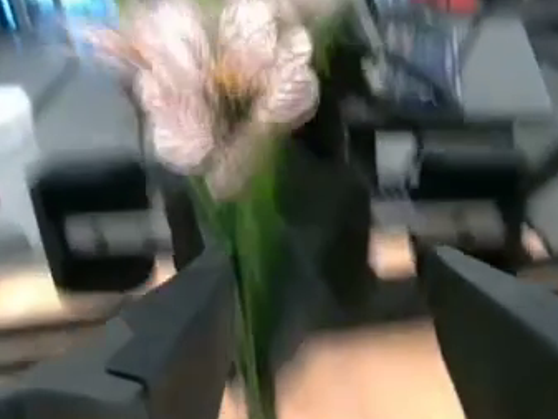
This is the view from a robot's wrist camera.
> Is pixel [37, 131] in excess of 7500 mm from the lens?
No.
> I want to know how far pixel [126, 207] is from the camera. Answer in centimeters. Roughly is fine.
21 cm.
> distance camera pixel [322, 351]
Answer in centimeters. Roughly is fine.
56 cm.
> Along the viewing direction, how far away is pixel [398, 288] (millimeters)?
571 mm.
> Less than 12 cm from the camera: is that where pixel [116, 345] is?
Yes.
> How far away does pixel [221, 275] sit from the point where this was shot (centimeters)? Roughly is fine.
9 cm.
